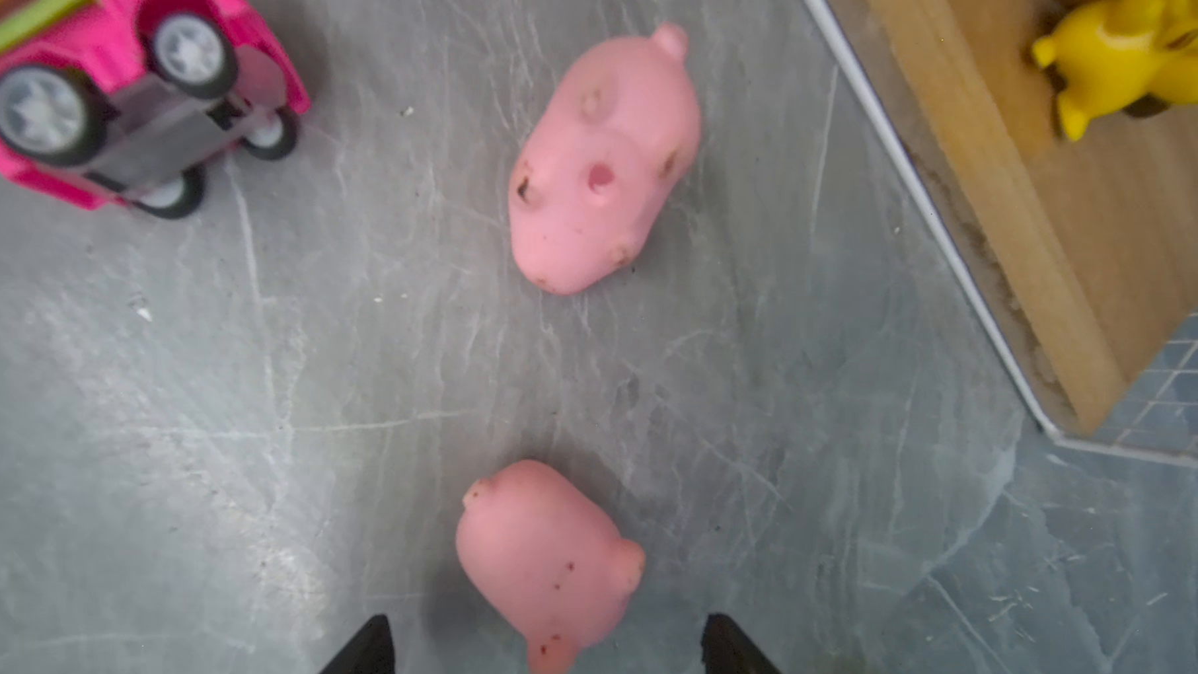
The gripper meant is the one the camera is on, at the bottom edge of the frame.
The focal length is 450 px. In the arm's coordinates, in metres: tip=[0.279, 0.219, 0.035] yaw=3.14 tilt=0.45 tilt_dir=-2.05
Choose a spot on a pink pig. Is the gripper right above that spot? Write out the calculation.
Pink pig: at (548, 562)
Going straight down, the gripper lands at: (543, 637)
Error right in the picture ≈ 0.001 m
Error up in the picture ≈ 0.016 m
Picture right, in the arm's axes = (cos(yaw), sin(yaw)) = (cos(3.14), sin(3.14)) = (-1.000, 0.002)
Picture up, in the arm's axes = (-sin(yaw), cos(yaw)) = (-0.002, -1.000)
Move = error right × picture right + error up × picture up = 0.001 × (-1.000, 0.002) + 0.016 × (-0.002, -1.000) = (-0.001, -0.016) m
Target = tip + move = (0.279, 0.219) + (-0.001, -0.016) = (0.278, 0.203) m
Length of the move = √((-0.001)² + (-0.016)²) = 0.016 m
Lined up (within 0.02 m)? 0.016 < 0.02, so yes
